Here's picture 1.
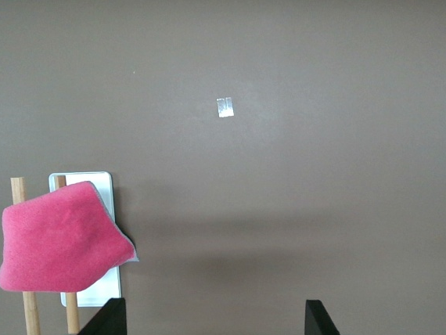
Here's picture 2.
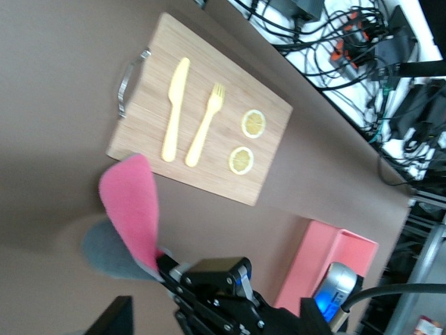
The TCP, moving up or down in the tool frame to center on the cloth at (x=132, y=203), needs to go 20 mm up.
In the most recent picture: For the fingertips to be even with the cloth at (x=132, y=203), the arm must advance 272 mm.
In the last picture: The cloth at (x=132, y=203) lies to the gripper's left.
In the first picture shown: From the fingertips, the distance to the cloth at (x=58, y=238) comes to 344 mm.
